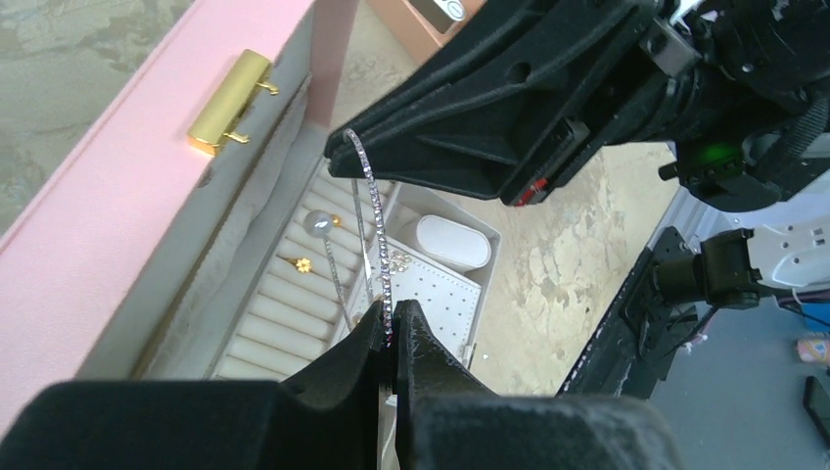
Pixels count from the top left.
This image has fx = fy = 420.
**Question:** Estimate the distance between the fingertips and the small sparkling silvery strip at (349, 134). Use centimetres. Leave out the unit.
**Answer:** 7.0

